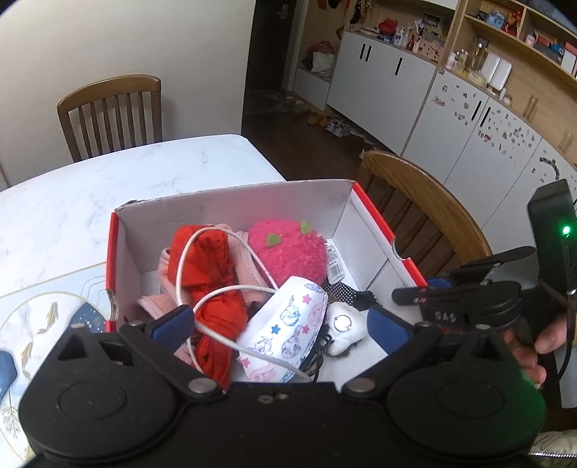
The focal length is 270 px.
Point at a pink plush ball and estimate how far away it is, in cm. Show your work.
Position in the image: (299, 254)
Edges: (256, 254), (326, 250)
Size in pixels = √((326 - 256)² + (254 - 250)²) = 70 px
Physical size ≈ 7.1 cm
Depth = focal length · physical size / size in pixels = 270 · 7.1 / 70 = 27.4 cm
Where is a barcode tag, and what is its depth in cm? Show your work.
Position in the image: (335, 270)
Edges: (332, 245), (337, 281)
Size in pixels = √((337 - 332)² + (281 - 245)²) = 36 px
Physical size ≈ 4.6 cm
Depth = focal length · physical size / size in pixels = 270 · 4.6 / 36 = 34.5 cm
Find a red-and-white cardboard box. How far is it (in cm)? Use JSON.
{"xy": [337, 208], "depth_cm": 33.0}
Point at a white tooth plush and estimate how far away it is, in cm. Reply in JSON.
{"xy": [347, 324], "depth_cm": 25.7}
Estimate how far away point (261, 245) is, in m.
0.253
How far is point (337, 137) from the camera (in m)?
2.160
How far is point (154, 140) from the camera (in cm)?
95.6
